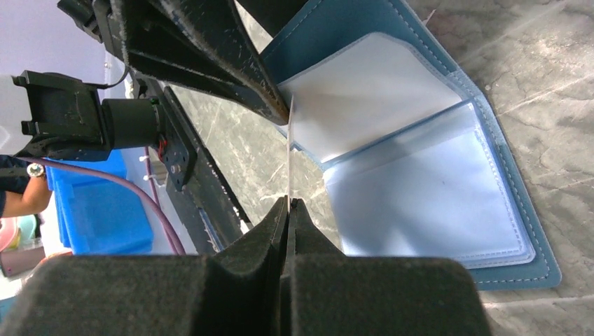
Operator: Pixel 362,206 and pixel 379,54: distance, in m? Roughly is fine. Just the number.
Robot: 0.08
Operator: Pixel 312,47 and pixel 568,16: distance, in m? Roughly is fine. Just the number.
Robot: 0.09
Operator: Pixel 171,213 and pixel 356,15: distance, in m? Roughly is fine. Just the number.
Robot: 0.40
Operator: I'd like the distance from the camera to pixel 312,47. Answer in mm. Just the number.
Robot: 133
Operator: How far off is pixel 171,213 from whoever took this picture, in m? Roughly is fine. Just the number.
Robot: 0.43
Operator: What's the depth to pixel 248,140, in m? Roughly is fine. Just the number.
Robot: 0.27
